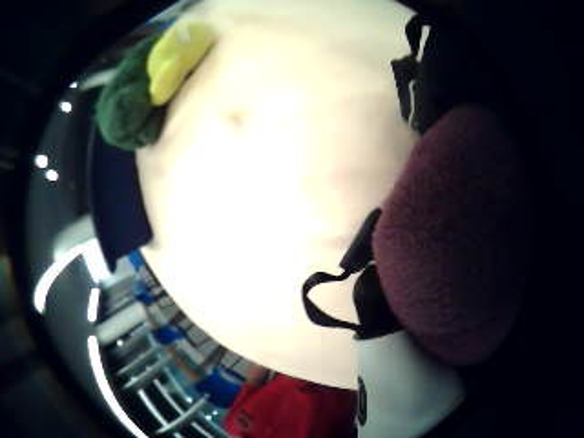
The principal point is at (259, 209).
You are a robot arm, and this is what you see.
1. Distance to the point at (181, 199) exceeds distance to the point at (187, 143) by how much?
Something like 2.3 centimeters.
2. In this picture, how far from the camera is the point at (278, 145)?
The camera is 7.2 centimeters from the point at (278, 145).
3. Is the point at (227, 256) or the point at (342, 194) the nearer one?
The point at (342, 194) is closest.
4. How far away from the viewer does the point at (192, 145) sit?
Its depth is about 10.5 centimeters.
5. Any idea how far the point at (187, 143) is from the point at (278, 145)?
About 8.6 centimeters apart.
